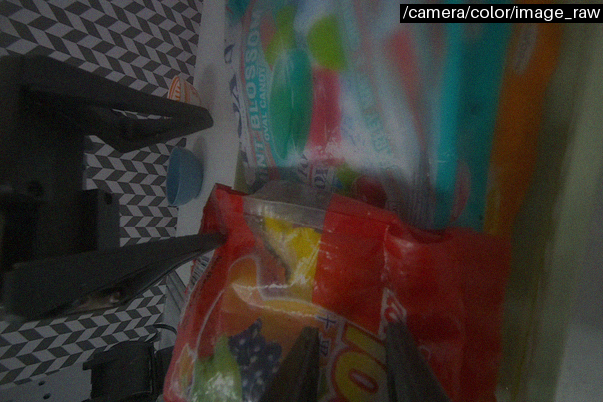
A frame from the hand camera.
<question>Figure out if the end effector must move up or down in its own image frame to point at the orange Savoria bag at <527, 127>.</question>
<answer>Up</answer>
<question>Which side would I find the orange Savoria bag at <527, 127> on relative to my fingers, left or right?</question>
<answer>Right</answer>
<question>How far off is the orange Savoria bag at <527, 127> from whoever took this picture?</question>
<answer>Approximately 108 mm</answer>
